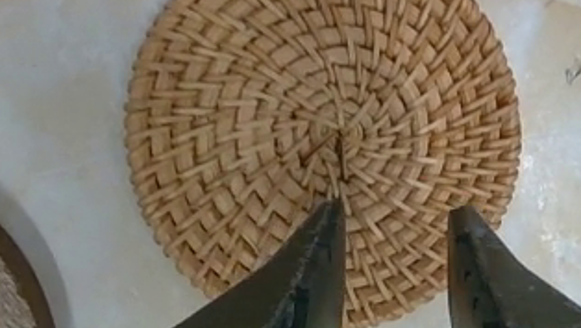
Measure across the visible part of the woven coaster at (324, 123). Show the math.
Actual span: about 9.8 cm
Opposite edges: (133, 73), (516, 171)
Span in pixels = sqrt((516 - 133)^2 + (171 - 73)^2) = 395 px
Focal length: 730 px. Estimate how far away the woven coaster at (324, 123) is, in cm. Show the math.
Distance = focal length * actual span / span in pixels = 730 * 9.8 / 395 = 18.1 cm
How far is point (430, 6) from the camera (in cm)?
17.9
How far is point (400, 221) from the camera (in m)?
0.18
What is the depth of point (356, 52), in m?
0.18
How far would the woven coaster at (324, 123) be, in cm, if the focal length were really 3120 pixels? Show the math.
Distance = focal length * actual span / span in pixels = 3120 * 9.8 / 395 = 77.4 cm
